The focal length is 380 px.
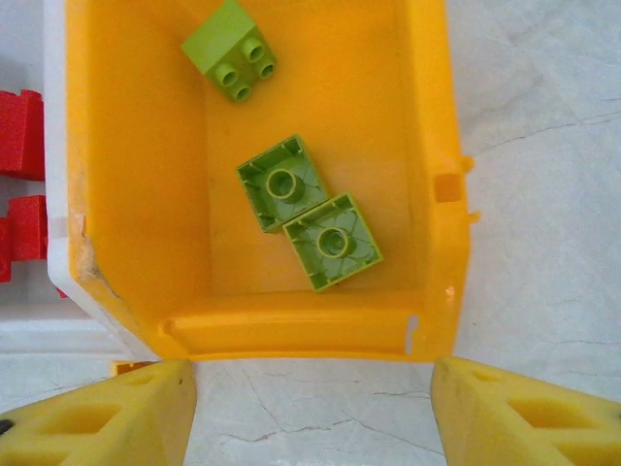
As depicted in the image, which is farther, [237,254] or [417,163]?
[237,254]

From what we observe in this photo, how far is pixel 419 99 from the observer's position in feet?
0.324

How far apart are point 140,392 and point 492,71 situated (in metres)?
0.181

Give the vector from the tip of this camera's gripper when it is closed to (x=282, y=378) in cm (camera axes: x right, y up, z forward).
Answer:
(-1.3, -3.5, 9.2)

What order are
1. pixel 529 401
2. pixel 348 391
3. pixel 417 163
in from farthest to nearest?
pixel 348 391 → pixel 417 163 → pixel 529 401

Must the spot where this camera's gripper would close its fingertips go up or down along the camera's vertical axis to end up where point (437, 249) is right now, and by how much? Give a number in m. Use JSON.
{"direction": "up", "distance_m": 0.031}

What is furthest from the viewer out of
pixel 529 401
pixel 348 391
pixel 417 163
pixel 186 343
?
pixel 348 391

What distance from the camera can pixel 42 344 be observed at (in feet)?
0.575

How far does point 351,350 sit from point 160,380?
0.269ft

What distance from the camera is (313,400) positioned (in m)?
0.181

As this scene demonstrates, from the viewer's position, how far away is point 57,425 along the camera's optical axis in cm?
6.6

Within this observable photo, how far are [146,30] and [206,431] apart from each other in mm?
188

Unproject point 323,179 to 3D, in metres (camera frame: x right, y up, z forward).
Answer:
(0.008, 0.026, 0.180)

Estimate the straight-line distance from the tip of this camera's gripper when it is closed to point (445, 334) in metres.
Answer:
0.055

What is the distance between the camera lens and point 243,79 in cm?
18.1

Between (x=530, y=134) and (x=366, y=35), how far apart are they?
0.284 feet

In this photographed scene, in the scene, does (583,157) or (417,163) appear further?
(583,157)

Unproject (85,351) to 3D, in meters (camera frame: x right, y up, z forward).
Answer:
(-0.101, -0.054, 0.174)

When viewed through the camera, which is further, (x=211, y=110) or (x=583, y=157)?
(x=211, y=110)

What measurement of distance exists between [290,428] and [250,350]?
0.192 feet

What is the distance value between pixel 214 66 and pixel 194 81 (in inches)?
1.13

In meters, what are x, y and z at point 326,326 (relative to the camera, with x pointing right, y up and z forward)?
(0.007, -0.033, 0.137)

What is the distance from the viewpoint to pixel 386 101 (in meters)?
0.175

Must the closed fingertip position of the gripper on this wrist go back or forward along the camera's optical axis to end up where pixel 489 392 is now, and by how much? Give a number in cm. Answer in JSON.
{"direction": "back", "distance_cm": 2.2}

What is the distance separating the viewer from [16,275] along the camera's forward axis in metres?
0.215

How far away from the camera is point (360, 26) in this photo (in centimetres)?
18.0

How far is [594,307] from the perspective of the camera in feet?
0.503
